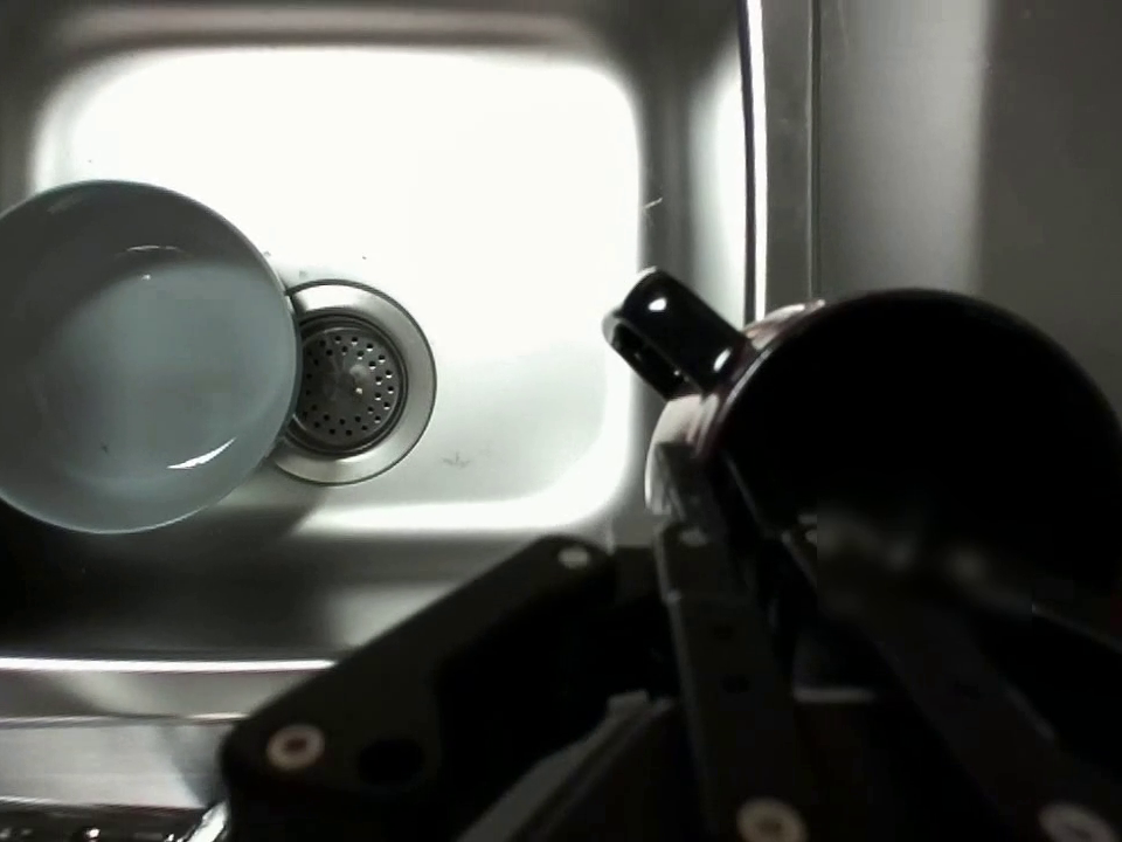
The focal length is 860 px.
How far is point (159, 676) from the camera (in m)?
0.361
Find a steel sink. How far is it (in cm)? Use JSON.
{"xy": [532, 446], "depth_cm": 50.5}
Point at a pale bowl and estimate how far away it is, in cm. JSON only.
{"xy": [104, 363], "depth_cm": 49.1}
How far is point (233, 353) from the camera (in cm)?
49.6
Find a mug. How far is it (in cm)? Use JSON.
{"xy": [941, 398], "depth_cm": 18.9}
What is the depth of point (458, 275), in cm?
50.2
